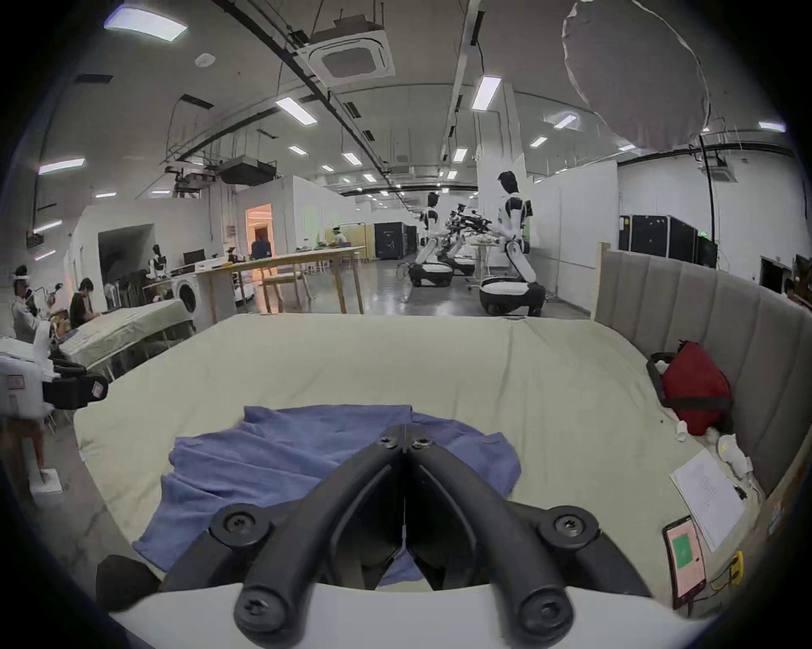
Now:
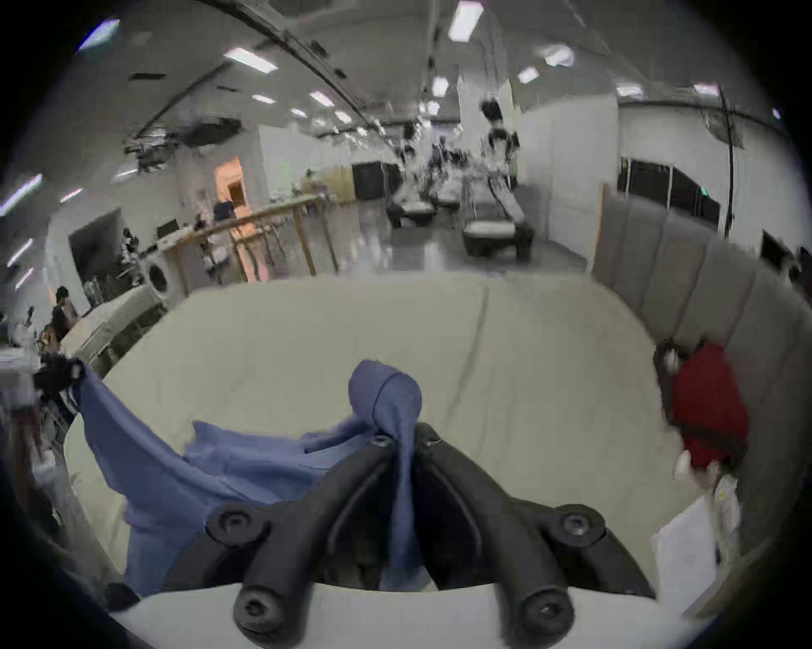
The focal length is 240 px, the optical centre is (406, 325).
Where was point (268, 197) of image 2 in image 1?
[294, 246]
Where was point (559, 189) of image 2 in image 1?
[566, 251]
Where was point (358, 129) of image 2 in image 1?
[381, 191]
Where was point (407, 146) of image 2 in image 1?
[431, 211]
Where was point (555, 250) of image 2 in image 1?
[564, 307]
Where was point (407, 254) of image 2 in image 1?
[426, 311]
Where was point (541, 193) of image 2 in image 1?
[551, 256]
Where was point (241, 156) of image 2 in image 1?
[273, 203]
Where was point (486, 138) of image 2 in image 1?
[503, 207]
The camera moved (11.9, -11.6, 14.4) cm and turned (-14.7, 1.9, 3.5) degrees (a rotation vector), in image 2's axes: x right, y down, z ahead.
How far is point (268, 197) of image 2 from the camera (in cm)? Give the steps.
Same point in image 1: (294, 246)
Lens distortion: too large to triangulate
Depth by eye ≈ 535.2 cm
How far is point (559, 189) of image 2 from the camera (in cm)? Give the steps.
Same point in image 1: (566, 251)
Lens distortion: too large to triangulate
Depth by eye ≈ 209.9 cm
